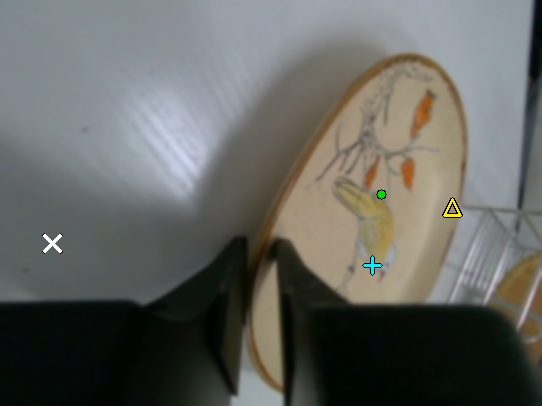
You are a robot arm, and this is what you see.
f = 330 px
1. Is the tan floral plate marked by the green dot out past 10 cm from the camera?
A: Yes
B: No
A: Yes
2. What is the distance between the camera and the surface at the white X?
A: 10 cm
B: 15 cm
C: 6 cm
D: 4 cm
A: 10 cm
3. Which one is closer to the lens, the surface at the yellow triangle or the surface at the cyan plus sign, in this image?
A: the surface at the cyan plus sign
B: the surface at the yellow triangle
A: the surface at the cyan plus sign
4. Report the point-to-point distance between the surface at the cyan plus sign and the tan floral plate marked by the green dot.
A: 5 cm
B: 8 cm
A: 5 cm
